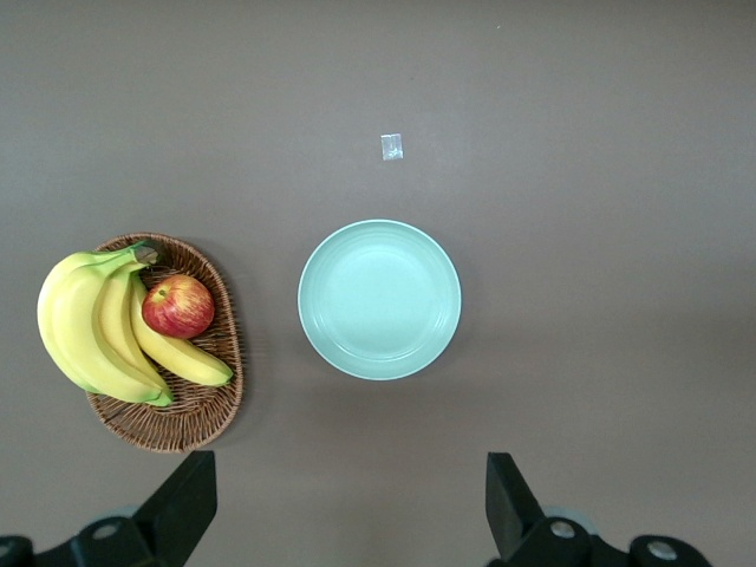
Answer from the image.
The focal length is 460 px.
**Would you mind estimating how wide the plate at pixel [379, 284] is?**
8 inches wide.

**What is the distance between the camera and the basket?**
I'd say 23 inches.

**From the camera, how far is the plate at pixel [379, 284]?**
Around 23 inches.

